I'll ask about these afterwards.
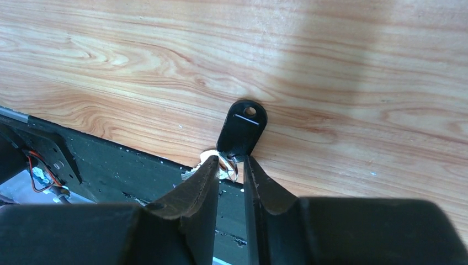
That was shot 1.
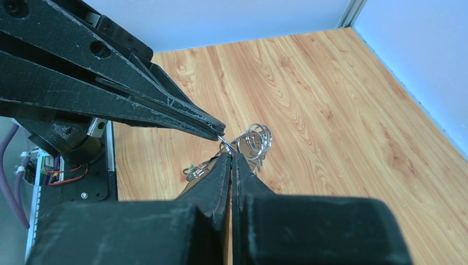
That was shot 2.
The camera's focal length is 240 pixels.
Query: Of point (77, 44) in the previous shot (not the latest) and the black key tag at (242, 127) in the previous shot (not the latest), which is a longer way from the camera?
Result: point (77, 44) in the previous shot (not the latest)
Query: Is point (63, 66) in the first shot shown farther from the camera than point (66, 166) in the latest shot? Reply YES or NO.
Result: NO
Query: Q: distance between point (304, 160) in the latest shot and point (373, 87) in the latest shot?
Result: 12.0 inches
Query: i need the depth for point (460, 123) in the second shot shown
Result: 21.0 inches
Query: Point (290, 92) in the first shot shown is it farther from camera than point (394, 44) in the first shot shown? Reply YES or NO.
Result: YES
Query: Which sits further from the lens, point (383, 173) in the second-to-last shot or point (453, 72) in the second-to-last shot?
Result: point (383, 173) in the second-to-last shot
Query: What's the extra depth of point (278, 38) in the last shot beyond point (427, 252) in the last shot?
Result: 10.7 inches
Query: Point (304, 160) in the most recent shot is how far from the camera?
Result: 18.7 inches
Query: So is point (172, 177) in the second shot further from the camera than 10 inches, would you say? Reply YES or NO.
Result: YES
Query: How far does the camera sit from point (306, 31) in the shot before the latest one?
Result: 3.8 inches
